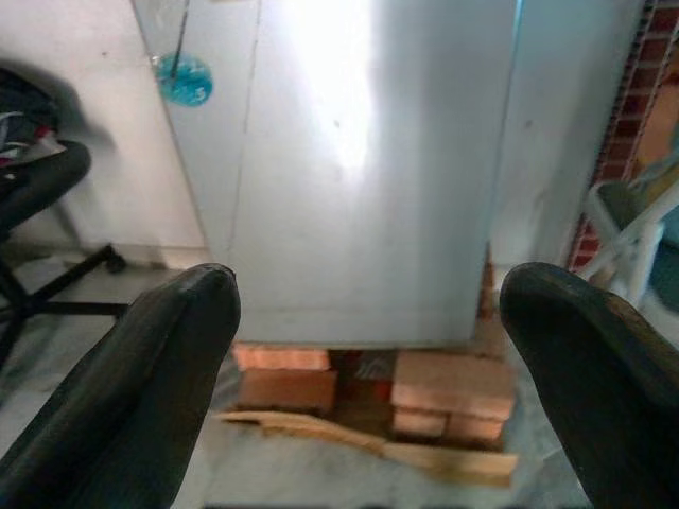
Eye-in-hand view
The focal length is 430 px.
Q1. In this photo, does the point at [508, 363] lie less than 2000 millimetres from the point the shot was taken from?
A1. Yes.

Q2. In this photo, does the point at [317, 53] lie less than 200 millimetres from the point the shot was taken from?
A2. No.

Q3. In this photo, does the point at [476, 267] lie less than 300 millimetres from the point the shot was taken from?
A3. No.

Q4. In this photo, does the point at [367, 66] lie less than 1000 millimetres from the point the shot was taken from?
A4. Yes.

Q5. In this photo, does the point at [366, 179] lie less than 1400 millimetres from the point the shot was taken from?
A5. Yes.

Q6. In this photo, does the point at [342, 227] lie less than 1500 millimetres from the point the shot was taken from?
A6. Yes.

